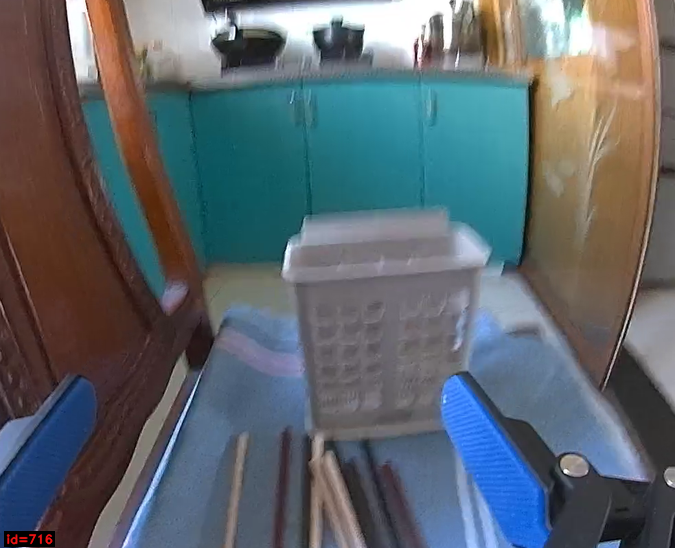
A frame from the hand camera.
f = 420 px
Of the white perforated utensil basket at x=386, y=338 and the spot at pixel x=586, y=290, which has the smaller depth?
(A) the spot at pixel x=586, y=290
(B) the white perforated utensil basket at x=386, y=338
(B)
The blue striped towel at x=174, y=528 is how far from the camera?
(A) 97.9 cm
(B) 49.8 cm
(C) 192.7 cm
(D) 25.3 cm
(D)
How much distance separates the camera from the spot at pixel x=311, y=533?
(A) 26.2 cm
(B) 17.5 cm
(A)
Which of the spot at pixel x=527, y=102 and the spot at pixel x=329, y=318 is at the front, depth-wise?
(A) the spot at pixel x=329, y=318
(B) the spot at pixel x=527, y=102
(A)
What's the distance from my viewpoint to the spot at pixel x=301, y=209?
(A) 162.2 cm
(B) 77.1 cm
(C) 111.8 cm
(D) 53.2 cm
(A)
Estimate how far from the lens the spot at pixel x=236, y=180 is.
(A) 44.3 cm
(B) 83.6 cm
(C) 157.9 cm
(C)
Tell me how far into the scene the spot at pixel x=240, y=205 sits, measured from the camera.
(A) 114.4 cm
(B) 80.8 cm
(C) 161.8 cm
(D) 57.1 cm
(C)
